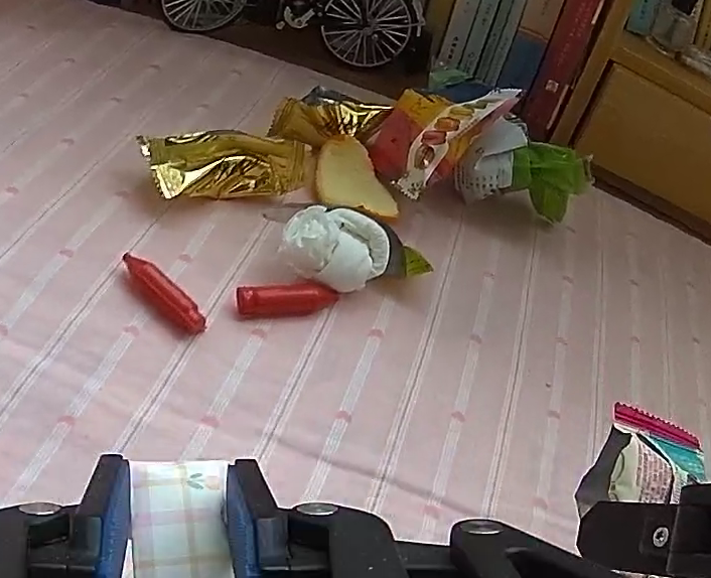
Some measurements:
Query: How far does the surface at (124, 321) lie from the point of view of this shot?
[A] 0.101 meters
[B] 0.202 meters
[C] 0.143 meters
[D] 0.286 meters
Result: [D]
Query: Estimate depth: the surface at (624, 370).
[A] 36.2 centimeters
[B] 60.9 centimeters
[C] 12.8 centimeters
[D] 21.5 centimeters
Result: [A]
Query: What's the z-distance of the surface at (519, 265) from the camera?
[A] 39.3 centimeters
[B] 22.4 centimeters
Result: [A]
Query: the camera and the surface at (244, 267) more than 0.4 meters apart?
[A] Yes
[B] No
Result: [B]
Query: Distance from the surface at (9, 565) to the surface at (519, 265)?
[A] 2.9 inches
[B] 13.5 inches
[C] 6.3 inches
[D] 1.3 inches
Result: [B]
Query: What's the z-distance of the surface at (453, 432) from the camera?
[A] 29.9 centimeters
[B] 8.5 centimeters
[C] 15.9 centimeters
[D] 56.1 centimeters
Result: [A]
